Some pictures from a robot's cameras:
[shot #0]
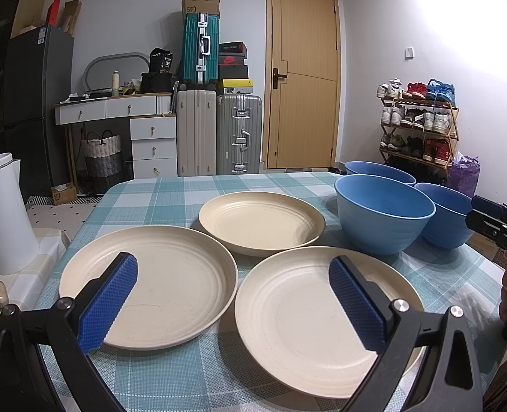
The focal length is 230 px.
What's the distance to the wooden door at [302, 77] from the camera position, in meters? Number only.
2.62

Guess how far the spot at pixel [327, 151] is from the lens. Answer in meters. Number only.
3.15

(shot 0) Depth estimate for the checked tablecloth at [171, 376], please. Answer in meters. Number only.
0.16

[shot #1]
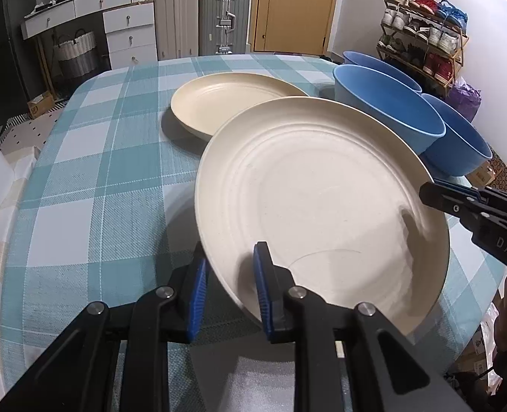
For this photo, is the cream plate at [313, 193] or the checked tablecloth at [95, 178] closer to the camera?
cream plate

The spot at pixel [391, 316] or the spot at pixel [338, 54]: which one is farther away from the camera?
spot at pixel [338, 54]

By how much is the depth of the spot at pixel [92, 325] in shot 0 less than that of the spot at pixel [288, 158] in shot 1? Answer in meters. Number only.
0.13

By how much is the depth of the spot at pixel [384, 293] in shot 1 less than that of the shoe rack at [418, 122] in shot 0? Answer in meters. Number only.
1.39

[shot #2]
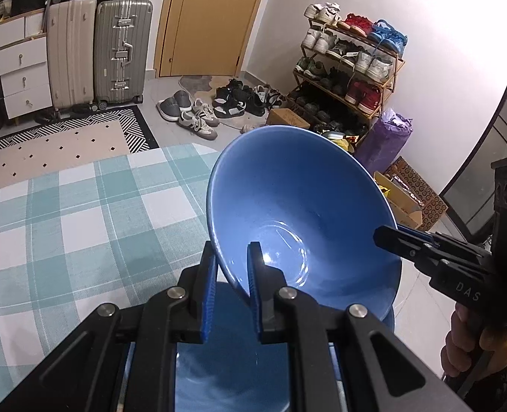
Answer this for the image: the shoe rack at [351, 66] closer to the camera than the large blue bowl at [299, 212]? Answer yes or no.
No

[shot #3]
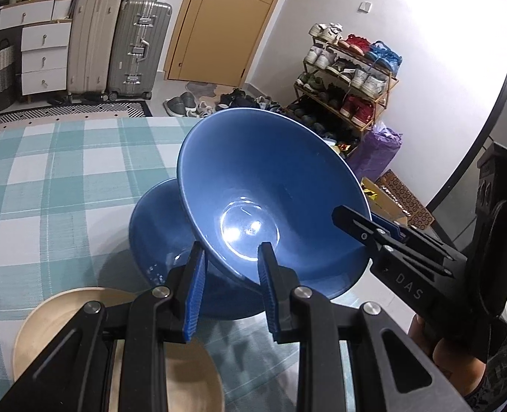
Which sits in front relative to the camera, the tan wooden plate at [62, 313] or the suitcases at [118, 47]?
tan wooden plate

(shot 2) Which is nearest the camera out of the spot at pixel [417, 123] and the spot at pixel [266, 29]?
spot at pixel [417, 123]

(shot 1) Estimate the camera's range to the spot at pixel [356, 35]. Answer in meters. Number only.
2.05

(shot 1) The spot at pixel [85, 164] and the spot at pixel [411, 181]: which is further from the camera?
spot at pixel [85, 164]

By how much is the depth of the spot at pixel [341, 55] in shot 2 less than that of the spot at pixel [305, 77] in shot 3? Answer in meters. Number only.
0.53

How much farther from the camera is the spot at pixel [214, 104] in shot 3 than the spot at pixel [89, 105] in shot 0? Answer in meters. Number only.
0.64

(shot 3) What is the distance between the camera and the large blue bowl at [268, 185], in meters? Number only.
0.23

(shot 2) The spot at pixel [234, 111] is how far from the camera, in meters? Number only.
1.80

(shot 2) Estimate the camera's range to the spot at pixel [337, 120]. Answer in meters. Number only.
1.72

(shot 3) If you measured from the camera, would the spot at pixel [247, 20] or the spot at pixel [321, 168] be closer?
spot at pixel [321, 168]

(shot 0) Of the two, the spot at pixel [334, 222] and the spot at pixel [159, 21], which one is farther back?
spot at pixel [159, 21]

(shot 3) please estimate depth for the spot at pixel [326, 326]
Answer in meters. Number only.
0.07

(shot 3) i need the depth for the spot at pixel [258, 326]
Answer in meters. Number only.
0.34

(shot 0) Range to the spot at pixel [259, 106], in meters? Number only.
1.87

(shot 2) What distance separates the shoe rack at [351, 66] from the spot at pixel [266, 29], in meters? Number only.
1.54

